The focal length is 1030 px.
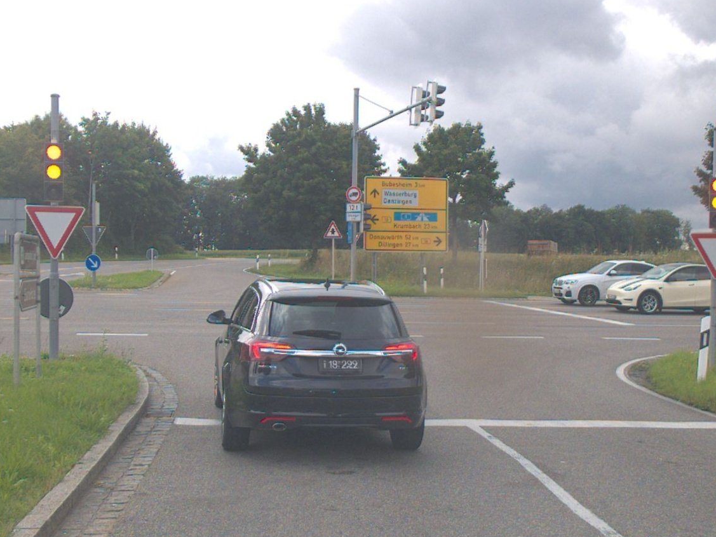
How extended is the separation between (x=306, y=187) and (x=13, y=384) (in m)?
56.3

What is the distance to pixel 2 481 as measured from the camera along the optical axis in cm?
664

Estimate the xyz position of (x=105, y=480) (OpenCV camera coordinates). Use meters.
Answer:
(-1.86, 1.50, 7.55)

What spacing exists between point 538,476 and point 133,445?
3646mm

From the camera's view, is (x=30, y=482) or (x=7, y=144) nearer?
(x=30, y=482)

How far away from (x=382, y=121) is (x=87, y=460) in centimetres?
2918

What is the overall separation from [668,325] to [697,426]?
17.5m

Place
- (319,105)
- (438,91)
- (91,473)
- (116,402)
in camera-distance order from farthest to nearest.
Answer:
(319,105) > (438,91) > (116,402) > (91,473)

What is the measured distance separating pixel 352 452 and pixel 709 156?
48321 millimetres

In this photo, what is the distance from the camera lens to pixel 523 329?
25.3 metres

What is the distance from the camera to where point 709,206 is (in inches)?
2134

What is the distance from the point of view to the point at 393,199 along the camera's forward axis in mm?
40489

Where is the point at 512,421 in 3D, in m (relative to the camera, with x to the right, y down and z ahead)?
(1.69, 1.60, 11.24)

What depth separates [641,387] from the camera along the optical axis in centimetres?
1499

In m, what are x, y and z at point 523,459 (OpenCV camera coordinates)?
(1.43, 1.57, 8.83)

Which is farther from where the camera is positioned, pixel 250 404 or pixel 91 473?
pixel 250 404

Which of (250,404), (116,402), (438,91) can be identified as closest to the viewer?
(250,404)

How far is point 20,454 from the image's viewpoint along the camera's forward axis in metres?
7.13

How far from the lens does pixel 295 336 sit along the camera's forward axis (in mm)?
8366

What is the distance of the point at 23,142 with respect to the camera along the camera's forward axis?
246ft

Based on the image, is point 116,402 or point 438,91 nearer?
point 116,402

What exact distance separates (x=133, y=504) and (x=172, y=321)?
1835 centimetres

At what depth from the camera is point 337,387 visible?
8.19 metres
